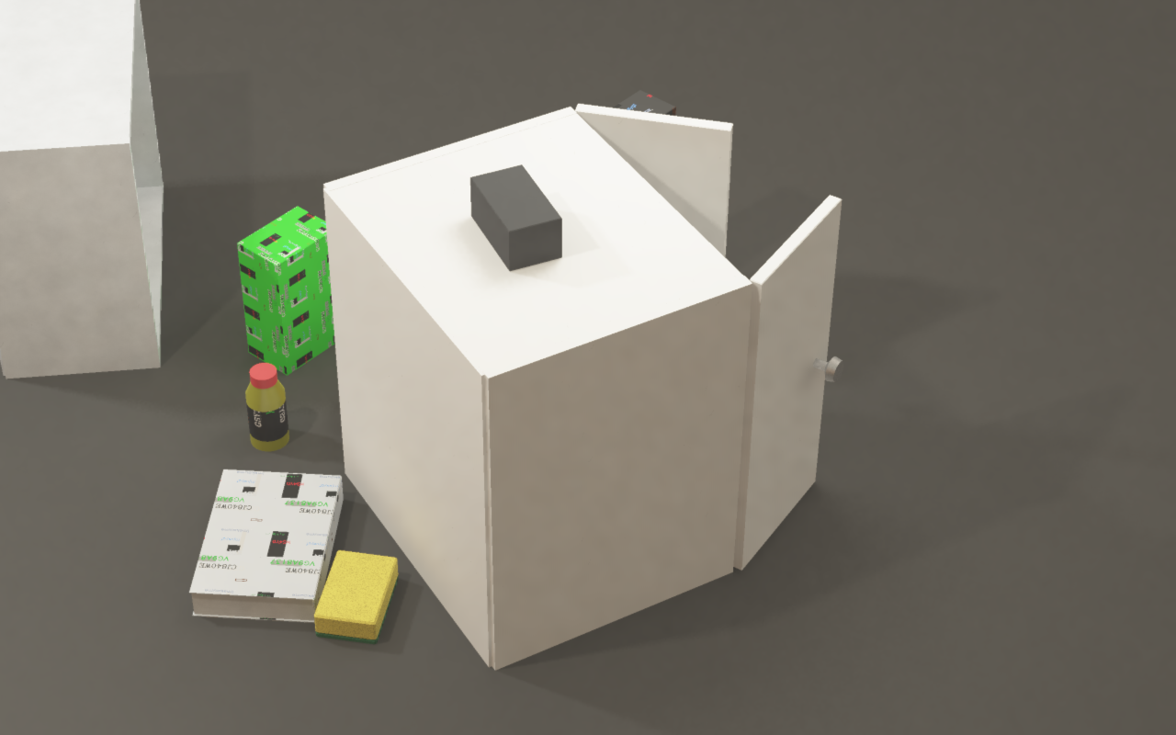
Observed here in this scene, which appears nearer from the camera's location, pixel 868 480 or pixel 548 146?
pixel 548 146

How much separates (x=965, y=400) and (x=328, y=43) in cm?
111.8

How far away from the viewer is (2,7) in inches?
111.10

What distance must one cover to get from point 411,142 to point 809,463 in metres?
0.839

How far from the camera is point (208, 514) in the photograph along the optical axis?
2615 mm

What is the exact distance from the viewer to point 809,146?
125.09 inches

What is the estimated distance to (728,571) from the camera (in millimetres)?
2547

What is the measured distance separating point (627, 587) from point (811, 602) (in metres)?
0.202

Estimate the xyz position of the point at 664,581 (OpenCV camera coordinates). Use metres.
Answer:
(0.081, 0.225, 2.500)

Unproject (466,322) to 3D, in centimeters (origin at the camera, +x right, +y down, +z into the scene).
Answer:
(-11.6, -4.3, 225.3)

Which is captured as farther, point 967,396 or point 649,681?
point 967,396

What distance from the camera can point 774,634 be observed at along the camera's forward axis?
2482mm

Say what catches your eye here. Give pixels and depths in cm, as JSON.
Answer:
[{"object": "book", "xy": [267, 546], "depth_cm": 252.7}]

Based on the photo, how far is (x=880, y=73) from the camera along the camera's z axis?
331.9cm

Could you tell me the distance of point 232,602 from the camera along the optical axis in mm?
2481

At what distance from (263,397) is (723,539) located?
1.790 ft

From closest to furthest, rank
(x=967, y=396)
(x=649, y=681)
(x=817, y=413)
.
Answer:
(x=649, y=681) → (x=817, y=413) → (x=967, y=396)

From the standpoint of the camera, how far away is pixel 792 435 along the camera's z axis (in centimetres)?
253.9
